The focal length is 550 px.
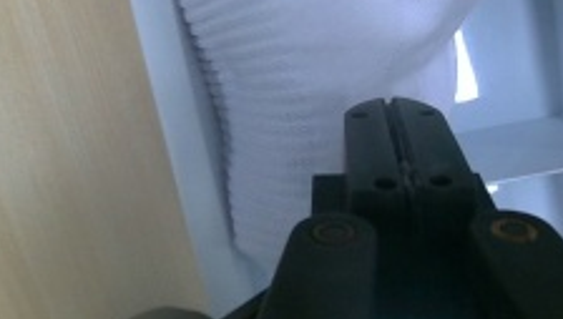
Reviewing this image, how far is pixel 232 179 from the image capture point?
12.7cm

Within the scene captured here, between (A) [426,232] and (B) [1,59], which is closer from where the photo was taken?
(A) [426,232]

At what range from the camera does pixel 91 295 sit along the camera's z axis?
0.24 meters

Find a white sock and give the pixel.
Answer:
(338,1)

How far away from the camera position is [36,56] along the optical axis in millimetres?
212

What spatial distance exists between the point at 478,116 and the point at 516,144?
0.03 meters

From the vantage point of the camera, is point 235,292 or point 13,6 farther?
point 13,6

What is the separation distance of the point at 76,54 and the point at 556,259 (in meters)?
0.19

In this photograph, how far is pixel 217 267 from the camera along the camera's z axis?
0.14 metres

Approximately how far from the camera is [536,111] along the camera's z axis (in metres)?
0.20

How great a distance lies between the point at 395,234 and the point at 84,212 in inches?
6.97

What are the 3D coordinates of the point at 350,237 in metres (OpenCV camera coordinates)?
(0.009, 0.010, 0.069)

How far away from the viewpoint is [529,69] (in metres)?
0.20

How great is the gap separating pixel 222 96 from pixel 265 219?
0.03m

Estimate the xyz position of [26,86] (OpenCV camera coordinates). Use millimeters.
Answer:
(-95, -28, 215)

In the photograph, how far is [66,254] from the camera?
236 mm

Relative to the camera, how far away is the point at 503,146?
0.599ft

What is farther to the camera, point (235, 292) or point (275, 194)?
point (235, 292)
